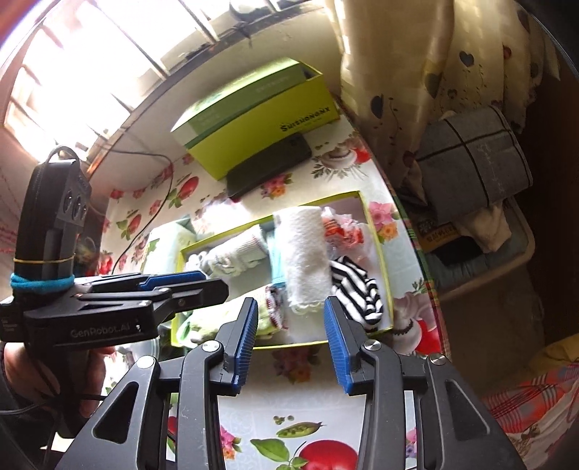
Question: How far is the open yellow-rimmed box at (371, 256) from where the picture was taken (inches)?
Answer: about 8.7 in

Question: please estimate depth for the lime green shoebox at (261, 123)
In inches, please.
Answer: about 13.4 in

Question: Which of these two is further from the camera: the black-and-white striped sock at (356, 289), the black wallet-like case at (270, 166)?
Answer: the black wallet-like case

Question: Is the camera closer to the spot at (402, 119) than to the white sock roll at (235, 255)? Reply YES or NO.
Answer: NO

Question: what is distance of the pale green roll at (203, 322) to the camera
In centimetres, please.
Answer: about 22.9 cm

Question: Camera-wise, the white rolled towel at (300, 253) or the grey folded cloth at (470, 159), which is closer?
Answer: the white rolled towel

